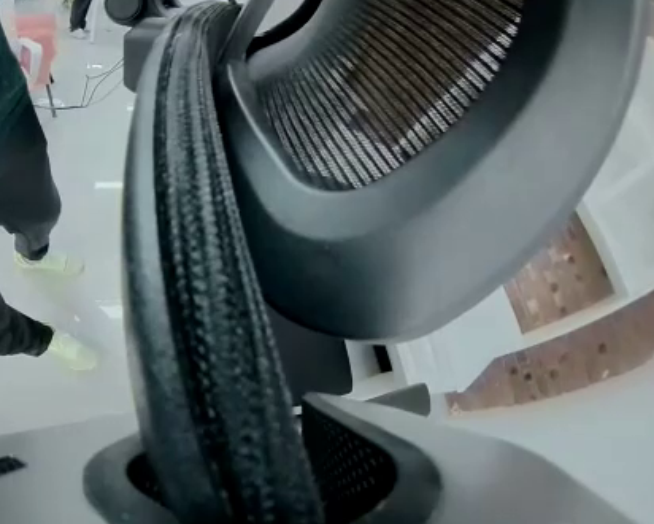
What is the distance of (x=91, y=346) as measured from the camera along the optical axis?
2.049ft

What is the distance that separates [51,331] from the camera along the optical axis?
1.679ft

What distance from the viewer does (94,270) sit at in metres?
0.73

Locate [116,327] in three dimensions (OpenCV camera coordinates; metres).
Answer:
(-0.853, 0.269, 0.715)

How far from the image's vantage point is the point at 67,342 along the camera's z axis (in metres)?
0.53

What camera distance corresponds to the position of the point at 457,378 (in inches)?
23.80

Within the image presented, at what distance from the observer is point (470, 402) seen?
109.7 cm

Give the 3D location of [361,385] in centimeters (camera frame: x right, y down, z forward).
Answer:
(21.5, 69.0, 127.9)

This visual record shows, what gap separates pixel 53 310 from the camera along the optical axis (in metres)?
0.58

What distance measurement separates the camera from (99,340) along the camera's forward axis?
65.7cm

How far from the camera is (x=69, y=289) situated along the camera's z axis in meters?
0.65
